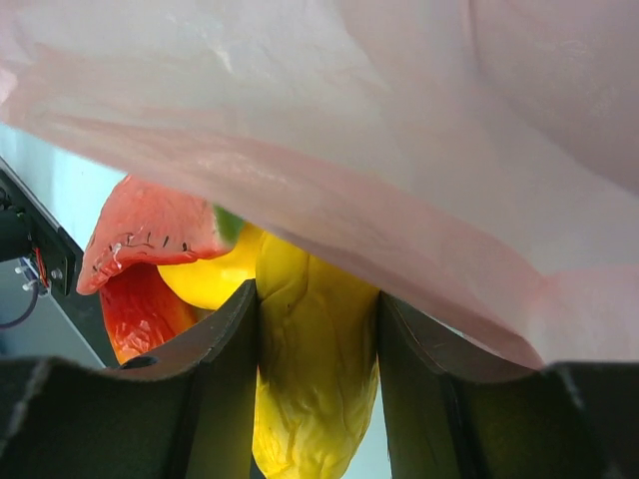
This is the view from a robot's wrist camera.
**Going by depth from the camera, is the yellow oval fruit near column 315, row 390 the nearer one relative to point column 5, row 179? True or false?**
True.

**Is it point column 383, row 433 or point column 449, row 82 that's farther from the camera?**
Point column 383, row 433.

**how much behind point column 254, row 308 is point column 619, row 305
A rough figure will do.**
About 5 centimetres.

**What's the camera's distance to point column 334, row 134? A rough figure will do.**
About 21 centimetres.

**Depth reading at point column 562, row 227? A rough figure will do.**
About 17 centimetres.

